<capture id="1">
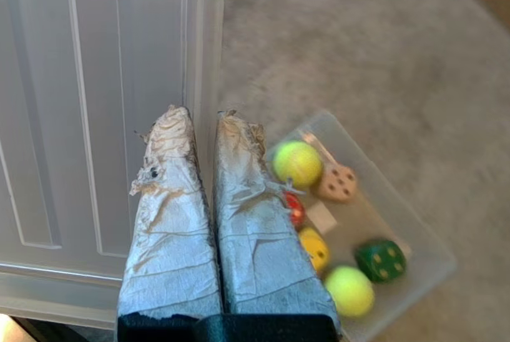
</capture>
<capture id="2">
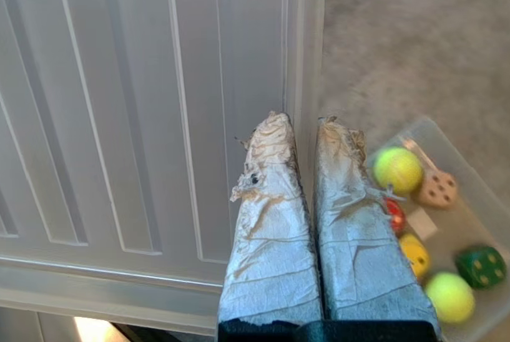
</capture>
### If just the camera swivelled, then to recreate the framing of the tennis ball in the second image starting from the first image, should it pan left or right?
Left

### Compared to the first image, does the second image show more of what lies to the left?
Yes

